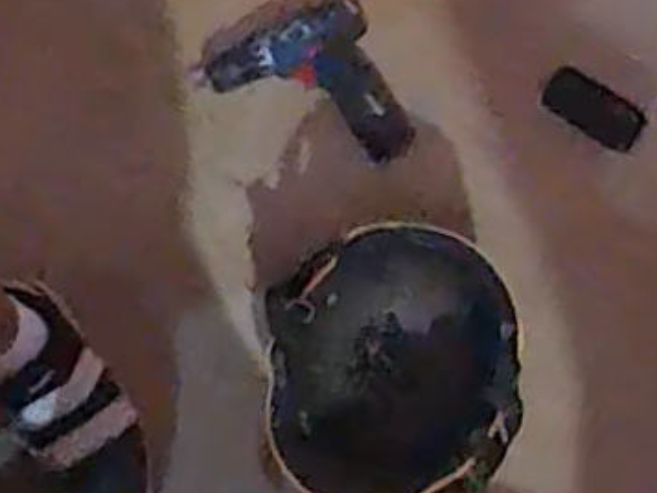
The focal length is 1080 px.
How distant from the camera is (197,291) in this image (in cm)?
111.9

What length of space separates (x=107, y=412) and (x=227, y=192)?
25.6 centimetres

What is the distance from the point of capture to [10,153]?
1.148 m

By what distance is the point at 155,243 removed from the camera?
113.1 cm

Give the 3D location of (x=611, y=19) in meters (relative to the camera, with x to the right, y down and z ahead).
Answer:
(0.315, -0.253, 1.181)

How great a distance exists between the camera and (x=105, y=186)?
3.770 feet

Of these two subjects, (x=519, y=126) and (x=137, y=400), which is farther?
(x=519, y=126)

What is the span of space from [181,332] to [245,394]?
92 millimetres

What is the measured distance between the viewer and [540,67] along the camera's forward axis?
119.6cm

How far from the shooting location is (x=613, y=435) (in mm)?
1130

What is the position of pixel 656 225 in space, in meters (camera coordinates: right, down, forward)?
(0.356, -0.023, 1.163)

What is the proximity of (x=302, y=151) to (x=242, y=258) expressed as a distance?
0.434 ft

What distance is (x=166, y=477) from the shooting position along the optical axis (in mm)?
1068

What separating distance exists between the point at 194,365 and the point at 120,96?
308 mm

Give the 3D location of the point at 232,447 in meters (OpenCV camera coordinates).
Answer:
(-0.094, 0.198, 1.081)

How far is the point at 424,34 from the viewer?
123.1 cm

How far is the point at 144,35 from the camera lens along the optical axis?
3.942 feet

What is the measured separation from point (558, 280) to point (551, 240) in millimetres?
45

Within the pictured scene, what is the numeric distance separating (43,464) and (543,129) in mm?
626
